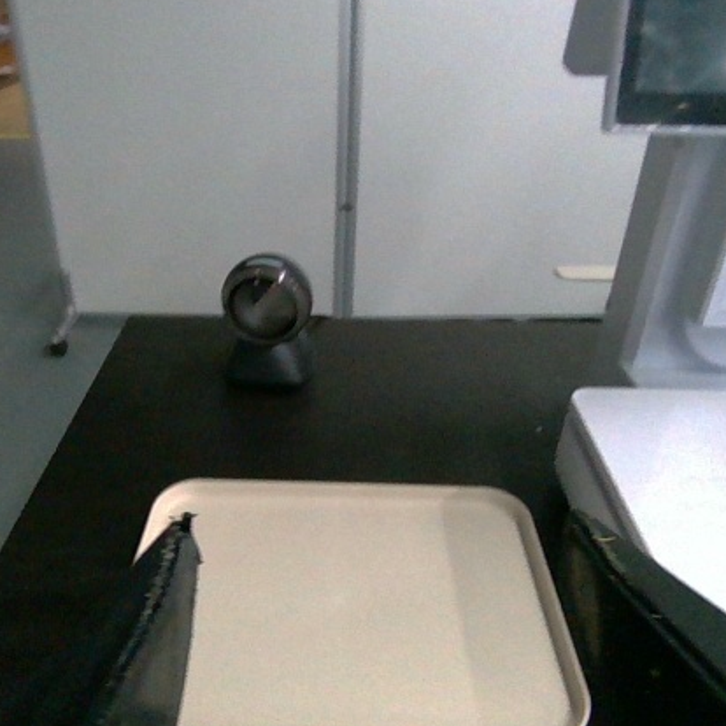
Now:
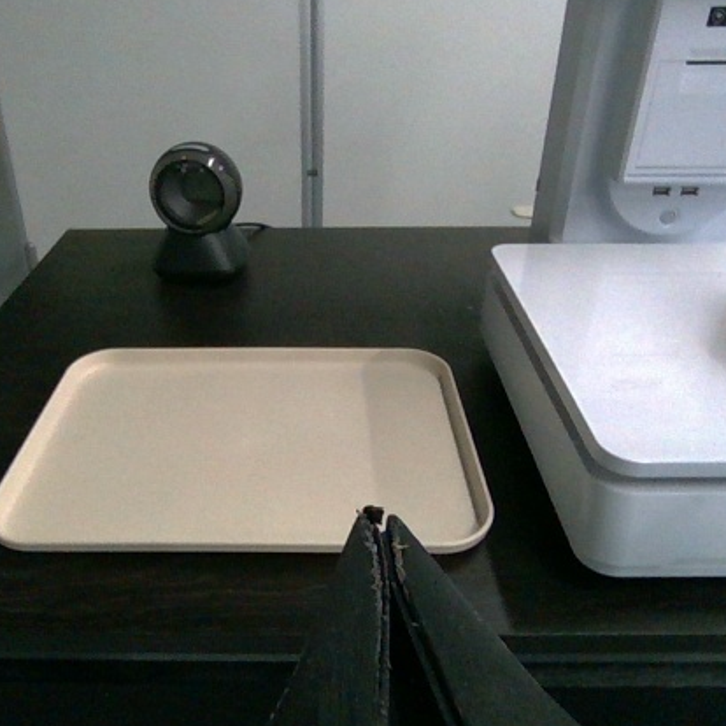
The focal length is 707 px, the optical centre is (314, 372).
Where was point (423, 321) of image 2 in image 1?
[494, 447]
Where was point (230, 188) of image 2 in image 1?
[302, 301]
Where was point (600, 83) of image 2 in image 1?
[683, 227]
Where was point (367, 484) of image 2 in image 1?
[459, 656]
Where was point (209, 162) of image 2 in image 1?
[281, 276]
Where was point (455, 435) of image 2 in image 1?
[540, 597]
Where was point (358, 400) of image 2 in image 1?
[440, 548]
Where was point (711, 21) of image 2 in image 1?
out of view
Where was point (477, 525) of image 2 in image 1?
[573, 715]
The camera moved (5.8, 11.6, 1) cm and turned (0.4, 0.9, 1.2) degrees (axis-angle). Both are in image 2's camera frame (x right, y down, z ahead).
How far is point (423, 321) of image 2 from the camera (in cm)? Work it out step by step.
Match in image 1: (494, 447)
Lens distortion: small
Without the rotation = (494, 447) rotated by (-0.4, -0.9, -1.2) degrees = (484, 448)
Disparity in y = 448 - 321 = 127 px
Pixels from centre = 448 - 372 = 76 px
Depth = (focal length * move down - pixels from centre * move ahead) / disparity = (707 * 11.6 - 76 * 1) / 127 = (8201.2 - 76) / 127 = 8125.2 / 127 = 64.0 cm
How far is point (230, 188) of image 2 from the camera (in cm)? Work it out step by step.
Match in image 1: (302, 301)
Lens distortion: small
Without the rotation = (302, 301) rotated by (-0.4, -0.9, -1.2) degrees = (289, 306)
Disparity in y = 306 - 188 = 118 px
Pixels from centre = 306 - 372 = -66 px
Depth = (focal length * move down - pixels from centre * move ahead) / disparity = (707 * 11.6 - (-66) * 1) / 118 = (8201.2 - (-66)) / 118 = 8267.2 / 118 = 70.1 cm
